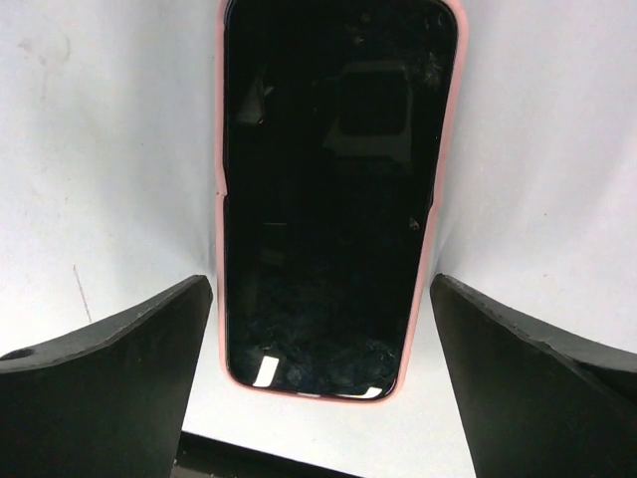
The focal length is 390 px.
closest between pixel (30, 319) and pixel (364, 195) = pixel (364, 195)
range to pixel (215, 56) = 13.4 cm
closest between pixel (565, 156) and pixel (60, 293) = pixel (565, 156)
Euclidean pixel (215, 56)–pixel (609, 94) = 13.0 cm
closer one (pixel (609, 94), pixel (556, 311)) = pixel (609, 94)
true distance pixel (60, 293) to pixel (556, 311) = 20.4 cm
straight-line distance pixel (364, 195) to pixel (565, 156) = 7.1 cm
